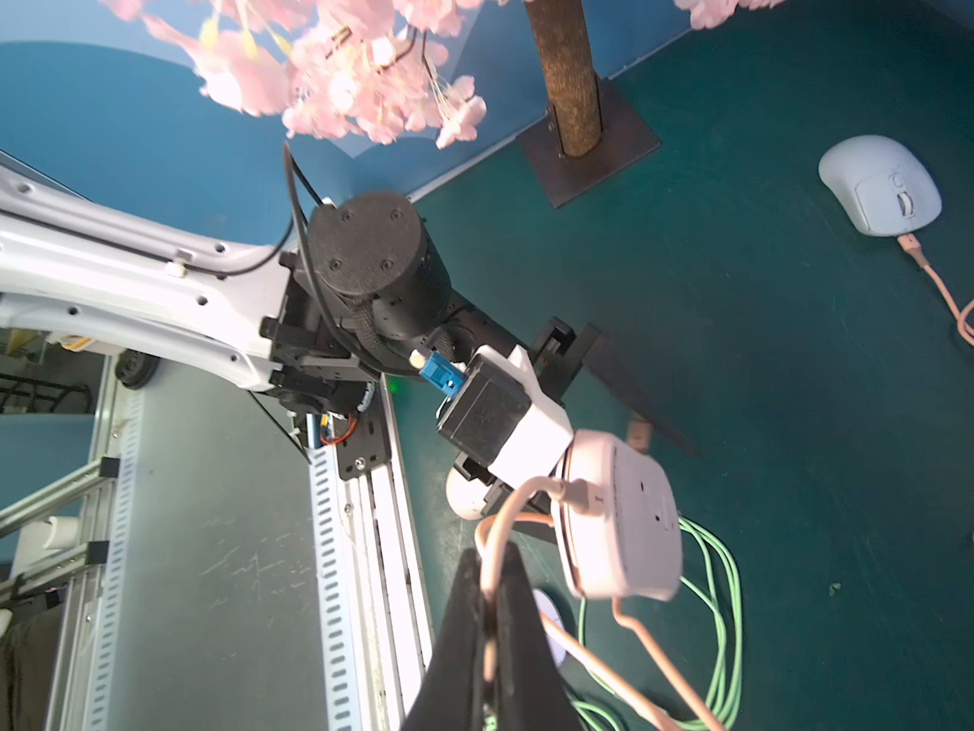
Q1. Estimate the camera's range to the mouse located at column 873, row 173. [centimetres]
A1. About 38 centimetres.

